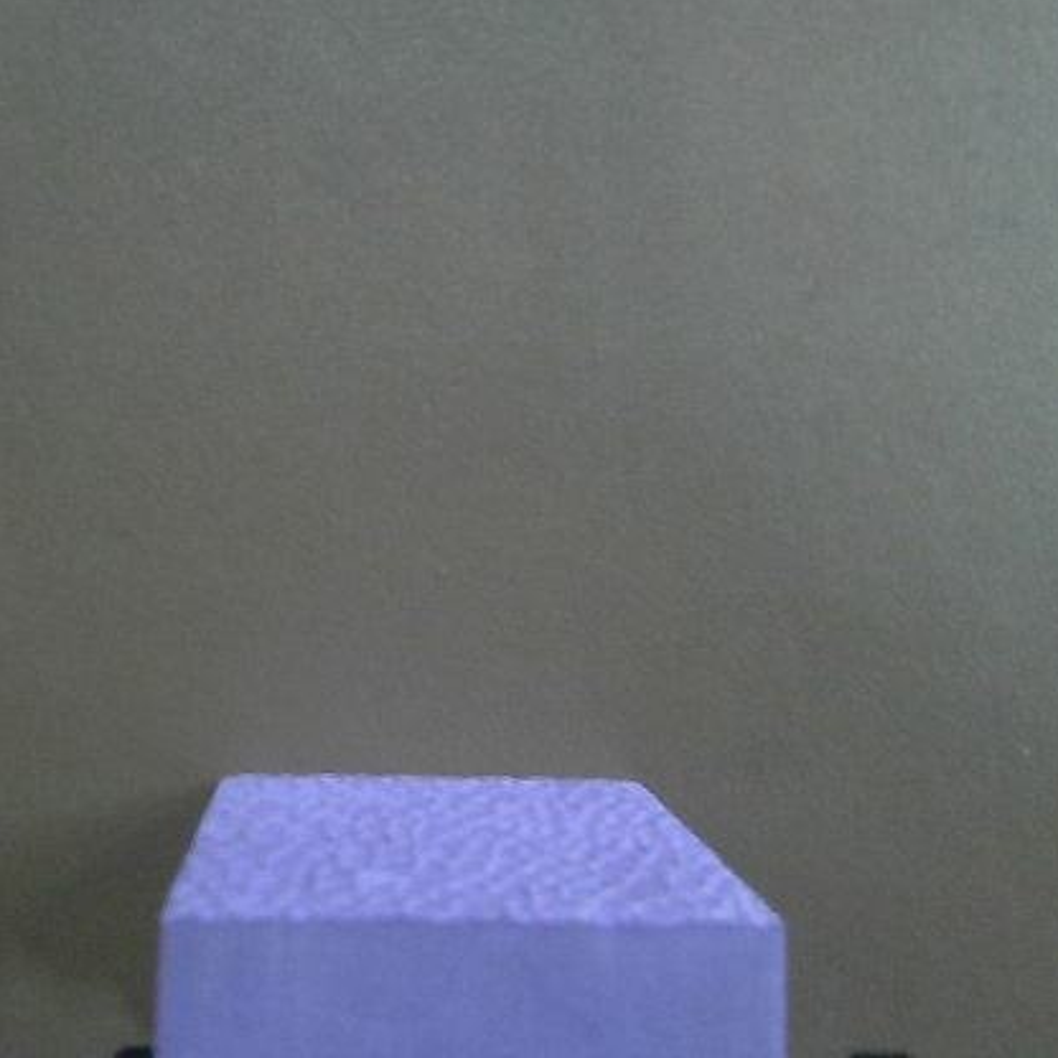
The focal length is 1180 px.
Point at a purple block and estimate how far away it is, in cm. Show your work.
Position in the image: (347, 916)
Opposite edges: (164, 916), (776, 916)
Size in the image = 776 - 164 = 612 px
Actual size: about 5.9 cm
Distance from the camera = focal length * actual size / size in the image = 1180 * 5.9 / 612 = 11.4 cm
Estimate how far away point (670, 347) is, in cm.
18.2
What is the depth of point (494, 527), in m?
0.179
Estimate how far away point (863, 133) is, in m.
0.186
